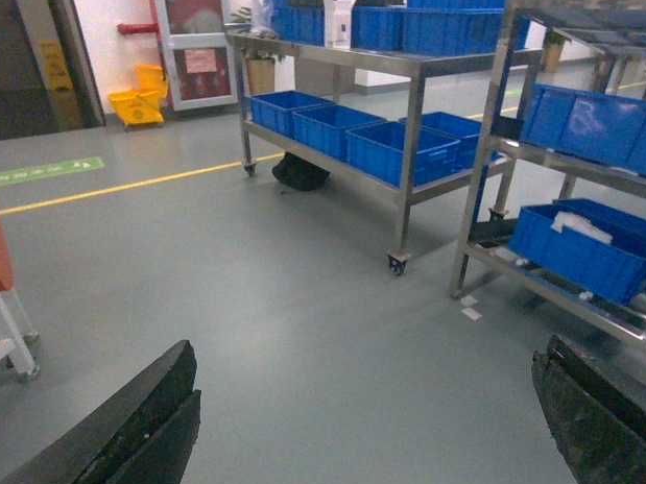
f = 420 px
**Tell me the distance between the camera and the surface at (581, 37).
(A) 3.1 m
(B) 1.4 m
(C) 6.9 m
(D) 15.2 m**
B

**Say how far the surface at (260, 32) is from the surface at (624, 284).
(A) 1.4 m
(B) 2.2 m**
B

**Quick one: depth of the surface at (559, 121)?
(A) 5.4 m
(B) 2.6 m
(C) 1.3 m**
C

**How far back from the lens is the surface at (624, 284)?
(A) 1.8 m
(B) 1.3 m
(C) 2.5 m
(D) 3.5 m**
B

